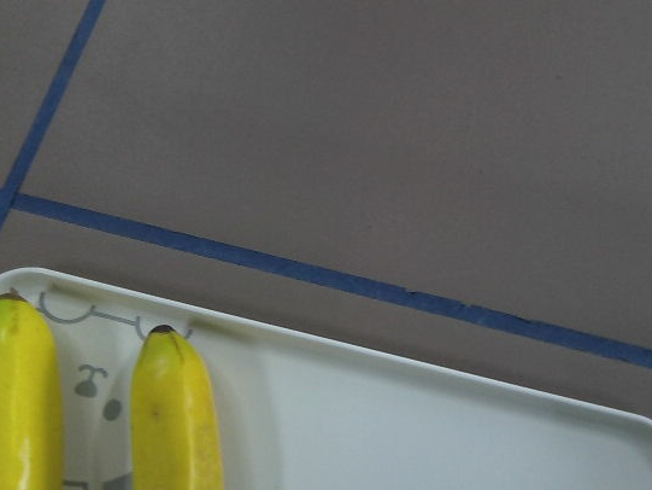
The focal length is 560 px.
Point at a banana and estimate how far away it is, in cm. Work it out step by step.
Position in the image: (176, 437)
Opposite edges: (132, 434), (218, 432)
Span in the image = sqrt((218 - 132)^2 + (434 - 432)^2) = 86 px
Actual span: about 4.0 cm
Distance = focal length * actual span / span in the image = 560 * 4.0 / 86 = 26.0 cm
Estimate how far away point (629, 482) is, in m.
0.277
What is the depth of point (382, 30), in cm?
34.8
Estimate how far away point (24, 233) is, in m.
0.314
